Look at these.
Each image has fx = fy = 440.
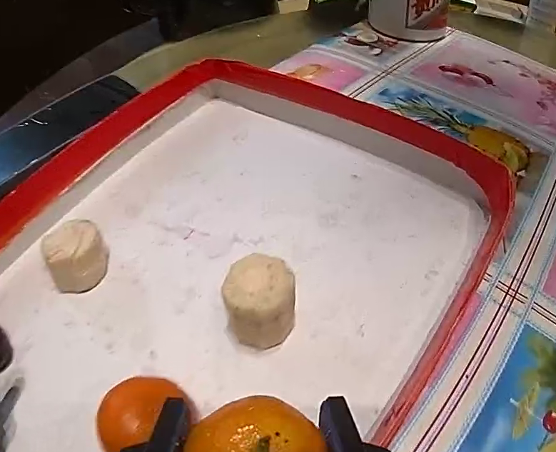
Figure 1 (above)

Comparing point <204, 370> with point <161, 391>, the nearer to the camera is point <161, 391>.
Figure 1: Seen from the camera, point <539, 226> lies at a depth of 0.21 m.
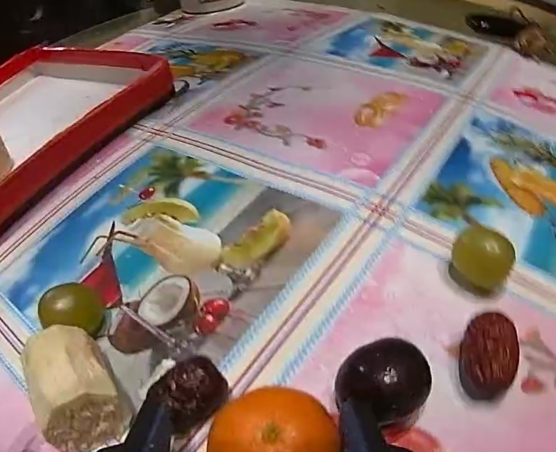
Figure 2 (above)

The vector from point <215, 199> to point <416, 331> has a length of 0.11 m.
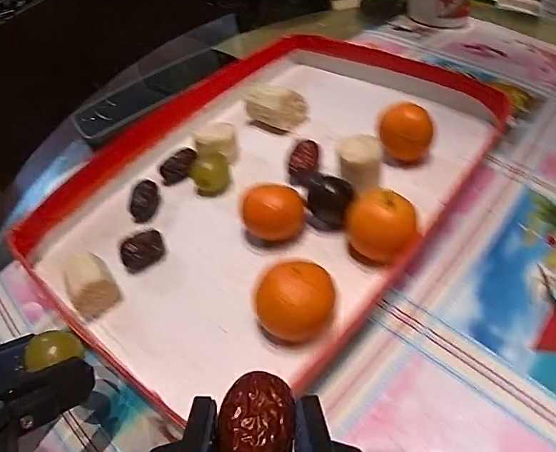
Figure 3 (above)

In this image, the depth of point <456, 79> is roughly 0.30 m.
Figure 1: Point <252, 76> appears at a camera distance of 0.26 m.
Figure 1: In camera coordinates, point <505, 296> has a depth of 0.18 m.
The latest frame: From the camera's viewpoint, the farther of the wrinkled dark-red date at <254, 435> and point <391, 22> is point <391, 22>.
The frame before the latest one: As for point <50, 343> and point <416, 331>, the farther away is point <416, 331>.
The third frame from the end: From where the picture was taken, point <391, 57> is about 0.34 m away.
